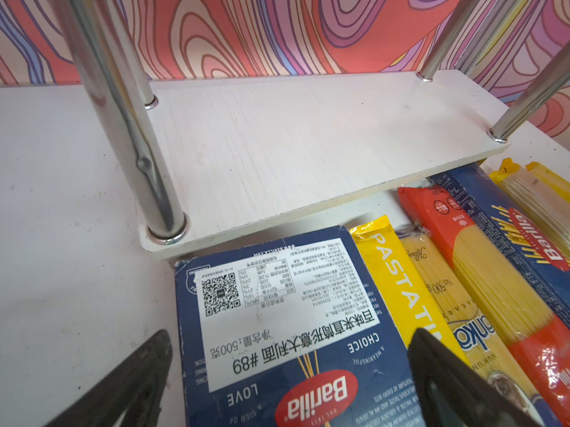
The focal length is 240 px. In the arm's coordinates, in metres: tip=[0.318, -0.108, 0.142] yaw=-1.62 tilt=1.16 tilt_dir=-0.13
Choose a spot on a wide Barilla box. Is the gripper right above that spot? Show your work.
Wide Barilla box: pixel (277, 332)
Going straight down, the gripper lands at: (270, 367)
Offset right in the picture: about 0.004 m
Offset up in the picture: about 0.018 m
Picture right, in the arm's axes = (cos(yaw), sin(yaw)) = (cos(-1.62), sin(-1.62)) = (-0.049, -0.999)
Picture up, in the arm's axes = (-sin(yaw), cos(yaw)) = (0.999, -0.049)
Move = offset right * picture right + offset up * picture up = 0.004 * (-0.049, -0.999) + 0.018 * (0.999, -0.049) = (0.018, -0.005) m
New position = tip + move = (0.318, -0.108) + (0.018, -0.005) = (0.336, -0.113) m
Length of the move = sqrt(0.018^2 + (-0.005)^2) = 0.019 m
Lined up (within 0.02 m)? 0.019 < 0.02, so yes
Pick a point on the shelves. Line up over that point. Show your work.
Shelves: pixel (296, 147)
Going straight down, the gripper lands at: (270, 367)
Offset right in the picture: about 0.021 m
Offset up in the picture: about 0.199 m
Picture right, in the arm's axes = (cos(yaw), sin(yaw)) = (cos(-1.62), sin(-1.62)) = (-0.049, -0.999)
Picture up, in the arm's axes = (-sin(yaw), cos(yaw)) = (0.999, -0.049)
Move = offset right * picture right + offset up * picture up = 0.021 * (-0.049, -0.999) + 0.199 * (0.999, -0.049) = (0.198, -0.031) m
New position = tip + move = (0.318, -0.108) + (0.198, -0.031) = (0.516, -0.139) m
Length of the move = sqrt(0.198^2 + (-0.031)^2) = 0.200 m
Lined up to begin with (within 0.02 m)? 0.200 >= 0.02, so no
